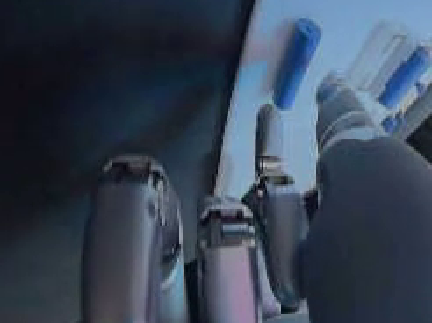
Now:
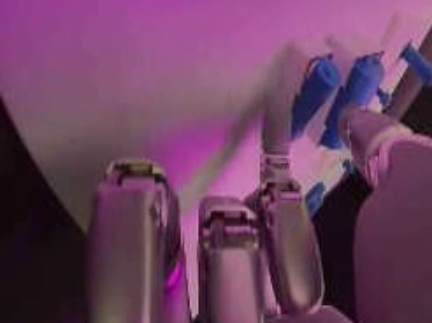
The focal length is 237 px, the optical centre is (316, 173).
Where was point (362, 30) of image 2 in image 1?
[419, 30]
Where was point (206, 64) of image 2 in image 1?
[347, 12]
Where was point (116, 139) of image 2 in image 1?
[291, 29]
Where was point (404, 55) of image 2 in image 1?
out of view
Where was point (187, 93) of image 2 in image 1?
[331, 24]
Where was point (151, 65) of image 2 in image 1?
out of view
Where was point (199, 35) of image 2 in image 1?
out of view
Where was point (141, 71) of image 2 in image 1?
out of view
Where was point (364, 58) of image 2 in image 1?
[421, 47]
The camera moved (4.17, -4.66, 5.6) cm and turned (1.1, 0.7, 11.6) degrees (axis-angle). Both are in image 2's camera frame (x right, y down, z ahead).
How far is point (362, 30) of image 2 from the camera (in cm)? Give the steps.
Match in image 1: (419, 30)
Lens distortion: too large to triangulate
Estimated depth ≈ 15.0 cm
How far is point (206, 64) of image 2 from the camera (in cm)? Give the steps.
Match in image 1: (347, 12)
Lens distortion: too large to triangulate
Estimated depth ≈ 7.8 cm
